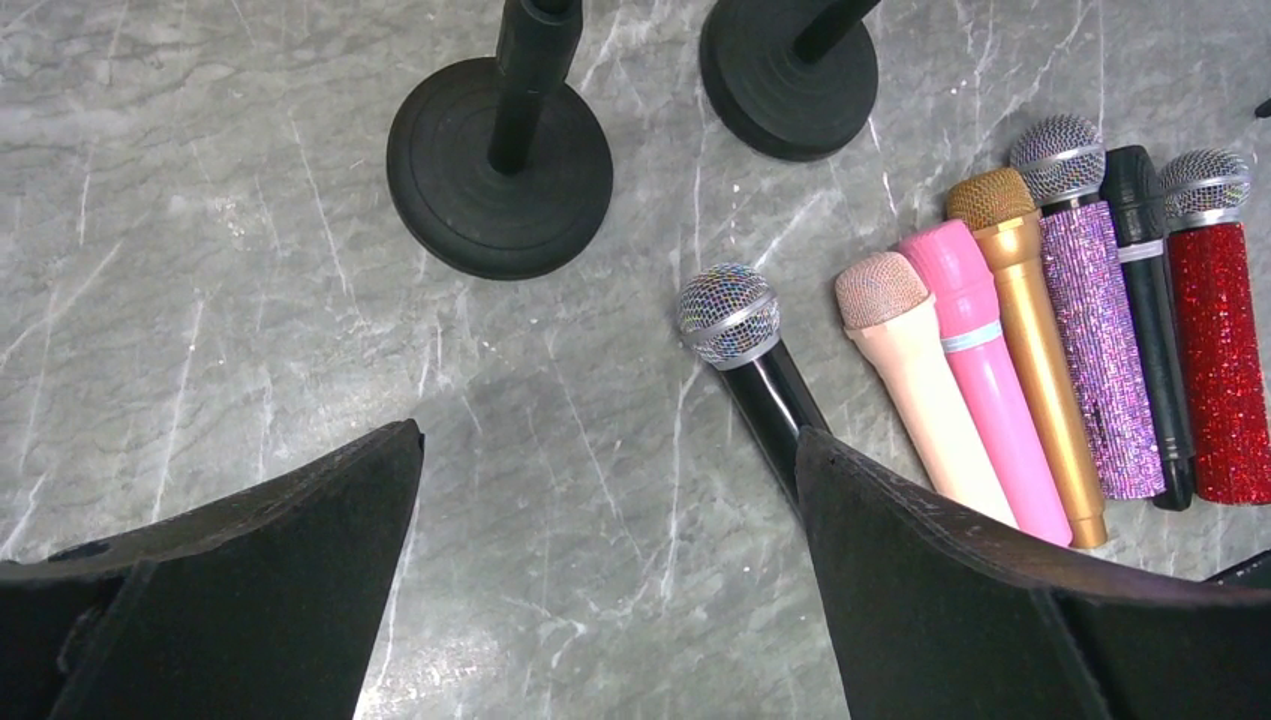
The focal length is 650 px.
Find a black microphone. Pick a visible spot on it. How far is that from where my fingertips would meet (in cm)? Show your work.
Where the fingertips would meet: pixel (607, 440), depth ≈ 14.9 cm
Black microphone: pixel (1132, 191), depth ≈ 39.6 cm
Ahead = object depth - fingertip depth = 39.6 - 14.9 = 24.7 cm
Right of the fingertips ≈ 31.5 cm
Down from the fingertips ≈ -12.4 cm
Total distance = sqrt(ahead^2 + right^2 + down^2) = sqrt(24.7^2 + 31.5^2 + (-12.4)^2) = 41.9 cm
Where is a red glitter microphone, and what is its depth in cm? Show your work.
Location: (1207, 173)
Edge pixels: (1203, 150), (1231, 503)
Apparent size = sqrt((1231 - 1203)^2 + (503 - 150)^2) = 354 px
Actual size ≈ 23.2 cm
Depth = focal length * actual size / apparent size = 650 * 23.2 / 354 = 42.6 cm
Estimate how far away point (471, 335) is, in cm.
31.8
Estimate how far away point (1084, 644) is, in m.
0.055
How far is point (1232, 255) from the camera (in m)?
0.418
